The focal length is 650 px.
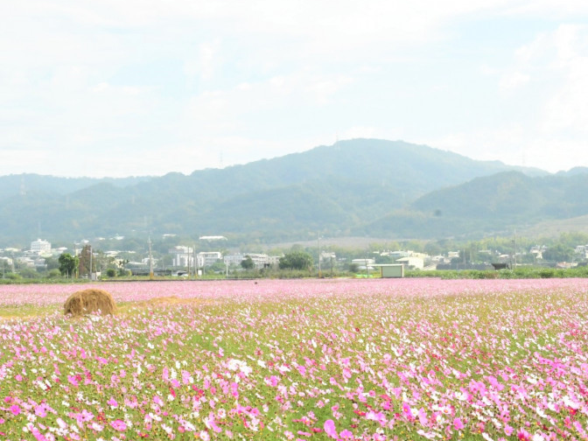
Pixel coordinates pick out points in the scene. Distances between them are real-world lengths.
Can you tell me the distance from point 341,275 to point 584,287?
38046 millimetres

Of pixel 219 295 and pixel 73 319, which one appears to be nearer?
pixel 73 319

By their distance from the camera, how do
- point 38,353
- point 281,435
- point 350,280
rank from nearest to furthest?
point 281,435 < point 38,353 < point 350,280

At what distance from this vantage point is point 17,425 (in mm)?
5778

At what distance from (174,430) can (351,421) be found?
1.63 m

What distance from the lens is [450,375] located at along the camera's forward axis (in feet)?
22.7

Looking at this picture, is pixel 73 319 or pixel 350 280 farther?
pixel 350 280

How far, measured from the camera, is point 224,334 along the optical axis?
456 inches

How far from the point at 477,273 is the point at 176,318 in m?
41.3

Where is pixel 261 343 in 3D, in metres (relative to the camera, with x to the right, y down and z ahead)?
(-0.50, 1.91, 10.04)

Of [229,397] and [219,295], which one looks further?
[219,295]

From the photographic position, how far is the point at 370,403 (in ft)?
20.8

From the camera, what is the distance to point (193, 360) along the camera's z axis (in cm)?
885

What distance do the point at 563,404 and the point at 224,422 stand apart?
276 cm

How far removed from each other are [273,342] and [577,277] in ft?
118

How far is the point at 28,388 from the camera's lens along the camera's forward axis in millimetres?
7410

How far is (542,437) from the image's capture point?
4288 millimetres

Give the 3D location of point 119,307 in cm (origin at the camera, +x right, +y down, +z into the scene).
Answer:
(-566, 289, 2189)

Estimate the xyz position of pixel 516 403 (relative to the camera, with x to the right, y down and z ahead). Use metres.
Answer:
(1.88, 1.55, 5.24)

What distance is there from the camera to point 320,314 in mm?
14203

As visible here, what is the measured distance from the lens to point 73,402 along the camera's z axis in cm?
651

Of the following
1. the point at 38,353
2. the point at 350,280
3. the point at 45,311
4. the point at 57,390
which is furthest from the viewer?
the point at 350,280

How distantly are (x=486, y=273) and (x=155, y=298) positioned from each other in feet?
106
